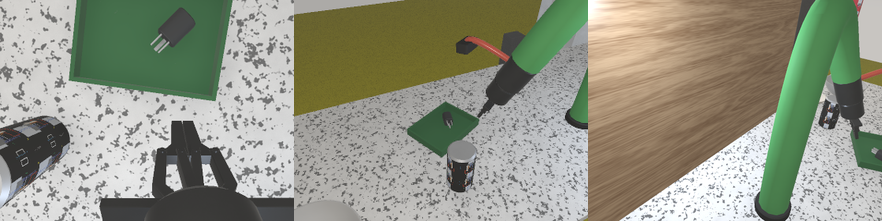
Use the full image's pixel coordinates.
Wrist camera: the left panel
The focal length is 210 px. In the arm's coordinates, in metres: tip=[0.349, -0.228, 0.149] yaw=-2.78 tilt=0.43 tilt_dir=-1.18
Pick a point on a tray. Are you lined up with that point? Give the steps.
Tray: at (132, 23)
Going straight down, the gripper lands at: (175, 111)
Error right in the image ~ -0.055 m
Error up in the image ~ 0.116 m
Image right, in the arm's axes = (cos(yaw), sin(yaw)) = (cos(-2.78), sin(-2.78)) = (-0.935, -0.354)
Image up, in the arm's axes = (-sin(yaw), cos(yaw)) = (0.354, -0.935)
Move = error right * image right + error up * image up = -0.055 * (-0.935, -0.354) + 0.116 * (0.354, -0.935) = (0.092, -0.089) m
Goal = tip + move = (0.349, -0.228) + (0.092, -0.089) = (0.441, -0.317) m
Length of the move = sqrt(0.092**2 + (-0.089)**2) = 0.128 m
Lined up (within 0.02 m)? 0.128 >= 0.02, so no
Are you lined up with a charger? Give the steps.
Charger: at (174, 29)
Going straight down, the gripper lands at: (175, 111)
Error right in the image ~ -0.004 m
Error up in the image ~ 0.100 m
Image right, in the arm's axes = (cos(yaw), sin(yaw)) = (cos(-2.78), sin(-2.78)) = (-0.935, -0.354)
Image up, in the arm's axes = (-sin(yaw), cos(yaw)) = (0.354, -0.935)
Move = error right * image right + error up * image up = -0.004 * (-0.935, -0.354) + 0.100 * (0.354, -0.935) = (0.039, -0.092) m
Goal = tip + move = (0.349, -0.228) + (0.039, -0.092) = (0.388, -0.320) m
Length of the move = sqrt(0.039**2 + (-0.092)**2) = 0.100 m
Lined up (within 0.02 m)? 0.100 >= 0.02, so no
